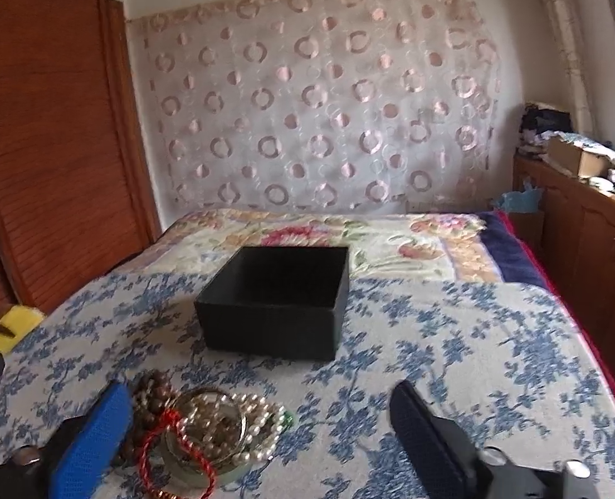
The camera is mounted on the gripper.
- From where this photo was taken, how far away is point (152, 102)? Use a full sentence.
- The photo places point (152, 102) at a depth of 207.3 cm.
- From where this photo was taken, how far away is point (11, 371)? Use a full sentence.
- The photo places point (11, 371) at a depth of 27.5 cm.
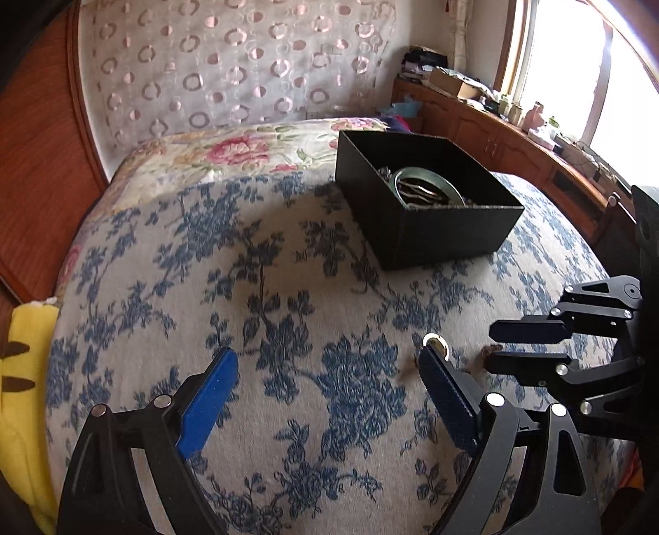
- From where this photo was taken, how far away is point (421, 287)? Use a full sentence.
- The photo places point (421, 287) at a depth of 17.1 cm.
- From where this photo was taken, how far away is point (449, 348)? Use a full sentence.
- The photo places point (449, 348) at a depth of 14.4 cm.
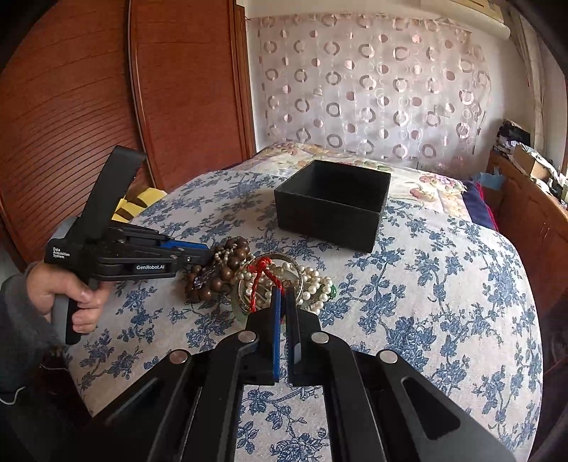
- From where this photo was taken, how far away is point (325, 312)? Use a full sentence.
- The photo places point (325, 312) at a depth of 18.9 cm.
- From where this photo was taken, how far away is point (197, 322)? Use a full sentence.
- The photo places point (197, 322) at a depth of 18.8 cm.
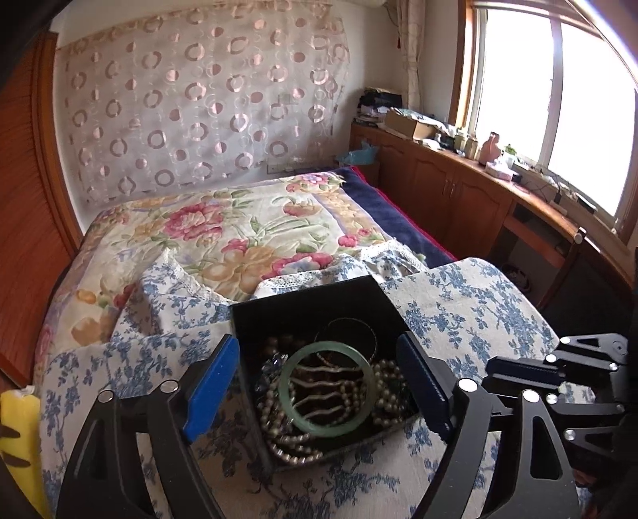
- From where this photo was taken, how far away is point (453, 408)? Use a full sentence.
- The photo places point (453, 408) at a depth of 6.3 cm.
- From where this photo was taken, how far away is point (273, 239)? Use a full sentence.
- The photo places point (273, 239) at a depth of 83.2 cm.
